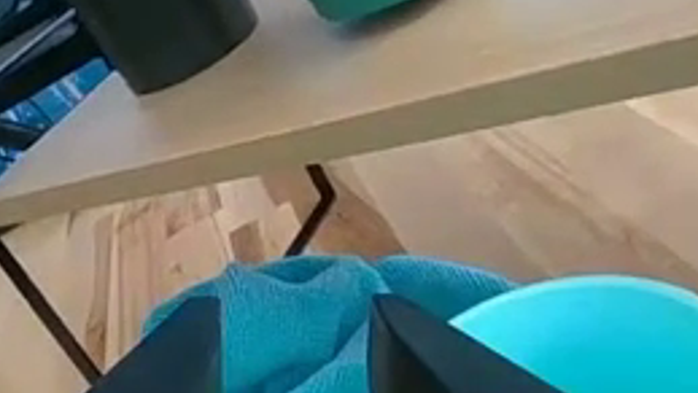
I need to know: is point x=203, y=351 over 20 centimetres from the camera?
nope

please estimate depth for point x=138, y=114
[cm] Tell me briefly.
Looks like 33.0 centimetres.

Report the point-to-point distance between point x=265, y=246 and point x=551, y=146. [cm] Tell me briefly.
Best guess: 17.6 centimetres.

Is point x=640, y=378 nearer to the camera than point x=265, y=246, or the other way round? Tell me briefly.
Point x=640, y=378, by the look of it.

Find the distance between point x=640, y=378 and point x=489, y=4. [cm] Tell me briefly.
About 10.9 centimetres.

Say which is more distant from the camera: point x=489, y=4 or point x=548, y=144. Tell me briefly.
Farther: point x=548, y=144

